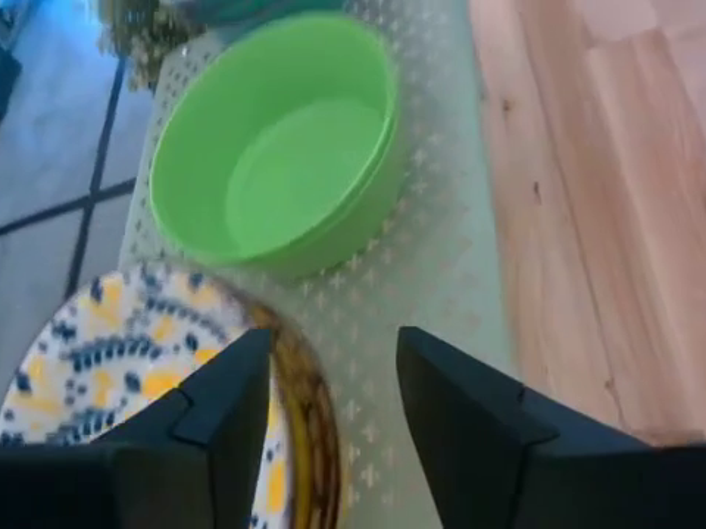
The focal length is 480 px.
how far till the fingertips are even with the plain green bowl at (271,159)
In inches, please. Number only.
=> 6.0
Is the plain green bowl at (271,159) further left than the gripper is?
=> Yes
